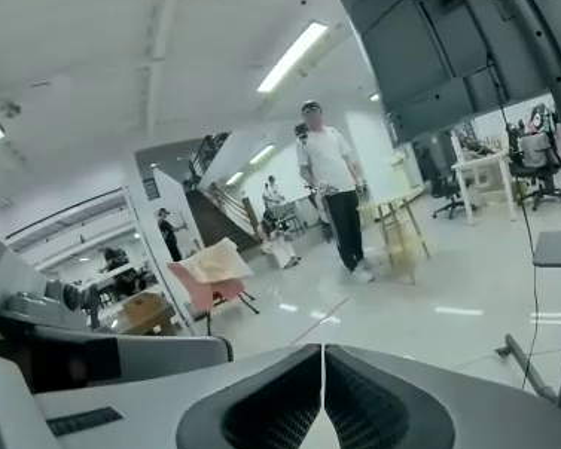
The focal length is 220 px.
Operator: Looking at this photo, what's the depth of point (168, 234)?
Robot: It's roughly 5.14 metres from the lens.
Operator: Who's closer to the camera, point (337, 299) or point (226, 66)?
Robot: Point (337, 299) is closer.
Operator: Is point (238, 69) farther from the camera than point (212, 130), or is it the other way around?
Robot: Looks like point (212, 130).
Operator: Is point (241, 69) less than 2 metres out from the lens? Write 1 for yes and 0 for no.
Robot: 0
Operator: What's the camera's distance to point (235, 320)?
Robot: Looks like 2.36 metres.
